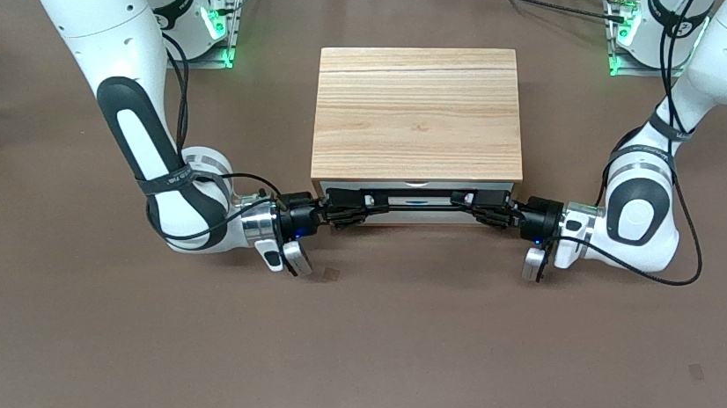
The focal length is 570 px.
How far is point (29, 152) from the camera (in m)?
1.20
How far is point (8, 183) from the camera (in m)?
1.18
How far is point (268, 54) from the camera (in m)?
1.28
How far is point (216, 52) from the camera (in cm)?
129.2
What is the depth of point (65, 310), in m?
1.09
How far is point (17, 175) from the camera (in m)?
1.18
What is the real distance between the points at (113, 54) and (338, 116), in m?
0.37
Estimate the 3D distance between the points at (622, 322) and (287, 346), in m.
0.63
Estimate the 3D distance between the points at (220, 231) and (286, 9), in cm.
72.4
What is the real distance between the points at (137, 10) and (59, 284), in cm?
64.5
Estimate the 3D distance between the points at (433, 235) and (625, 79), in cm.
55.4
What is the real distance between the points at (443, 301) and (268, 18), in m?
0.77
